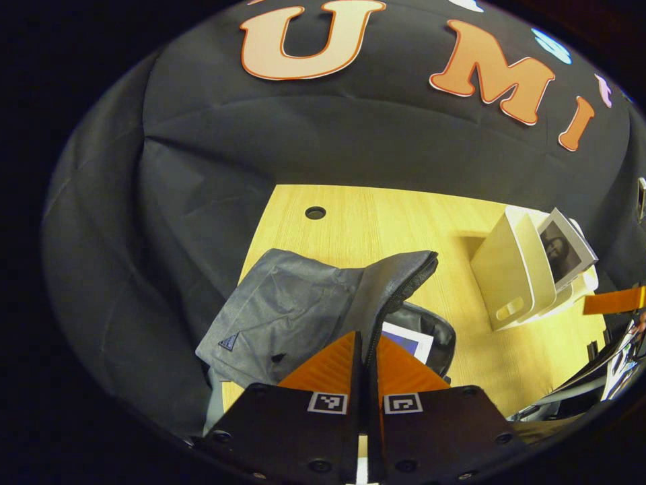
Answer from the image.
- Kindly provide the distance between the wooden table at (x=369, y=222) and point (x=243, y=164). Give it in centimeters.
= 44.5
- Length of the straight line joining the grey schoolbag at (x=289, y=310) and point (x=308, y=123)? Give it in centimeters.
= 51.0
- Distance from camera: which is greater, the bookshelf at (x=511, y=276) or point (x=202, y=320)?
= point (x=202, y=320)
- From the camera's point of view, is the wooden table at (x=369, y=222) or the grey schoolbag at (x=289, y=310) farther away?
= wooden table
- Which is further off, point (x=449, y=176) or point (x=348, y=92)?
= point (x=449, y=176)
